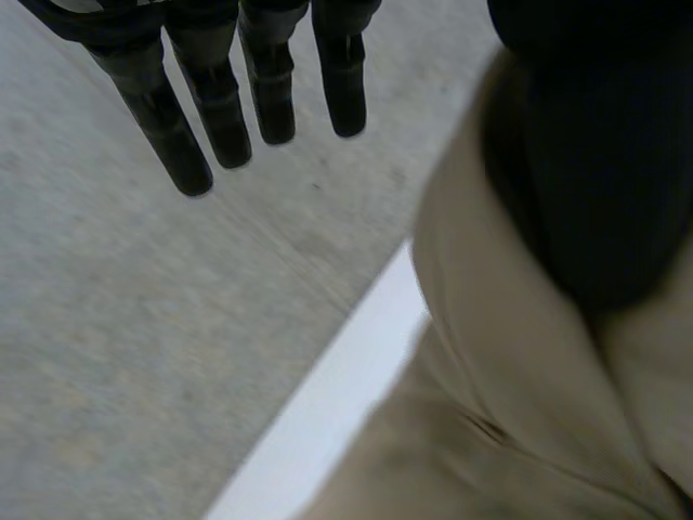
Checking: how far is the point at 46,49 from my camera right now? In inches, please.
18.5 inches or so.

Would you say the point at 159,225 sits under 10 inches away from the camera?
Nope.

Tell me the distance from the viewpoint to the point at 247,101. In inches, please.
The camera is 22.3 inches from the point at 247,101.

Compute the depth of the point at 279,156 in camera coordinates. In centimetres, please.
Around 57.6 centimetres.

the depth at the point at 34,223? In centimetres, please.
Looks like 44.1 centimetres.

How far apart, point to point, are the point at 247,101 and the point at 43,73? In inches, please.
Approximately 8.9 inches.

